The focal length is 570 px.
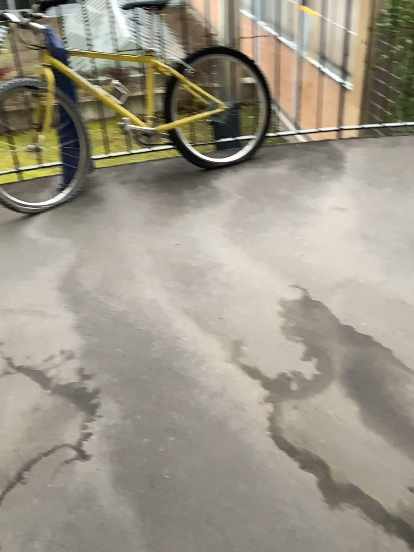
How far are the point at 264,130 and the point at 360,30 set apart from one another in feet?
2.41

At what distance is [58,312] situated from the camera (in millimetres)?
2204

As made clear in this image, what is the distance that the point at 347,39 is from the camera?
315 centimetres

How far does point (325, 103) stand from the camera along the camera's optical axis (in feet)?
10.8

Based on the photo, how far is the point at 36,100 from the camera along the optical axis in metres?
2.73

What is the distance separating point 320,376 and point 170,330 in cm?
57

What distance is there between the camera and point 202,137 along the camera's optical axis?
10.4 ft

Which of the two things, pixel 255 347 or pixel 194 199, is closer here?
pixel 255 347

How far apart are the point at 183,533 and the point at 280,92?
8.27 ft

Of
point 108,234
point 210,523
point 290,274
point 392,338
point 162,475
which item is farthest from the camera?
point 108,234

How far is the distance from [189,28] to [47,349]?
1889mm

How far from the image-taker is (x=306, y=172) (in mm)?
3110

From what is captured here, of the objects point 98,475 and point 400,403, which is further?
point 400,403

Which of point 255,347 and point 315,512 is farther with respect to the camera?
point 255,347

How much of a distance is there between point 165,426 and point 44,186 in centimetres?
166

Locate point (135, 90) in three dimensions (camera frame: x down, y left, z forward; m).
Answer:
(-0.97, 0.37, 2.96)

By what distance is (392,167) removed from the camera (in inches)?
122

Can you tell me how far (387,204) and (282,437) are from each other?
153 cm

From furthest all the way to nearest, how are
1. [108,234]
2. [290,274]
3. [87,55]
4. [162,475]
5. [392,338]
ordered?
[87,55] → [108,234] → [290,274] → [392,338] → [162,475]

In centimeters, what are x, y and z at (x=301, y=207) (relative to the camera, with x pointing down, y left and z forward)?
(-34, -46, 279)

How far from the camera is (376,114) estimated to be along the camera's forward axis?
337cm

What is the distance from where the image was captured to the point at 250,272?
237cm

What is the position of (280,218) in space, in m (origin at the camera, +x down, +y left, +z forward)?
(-0.28, -0.35, 2.72)
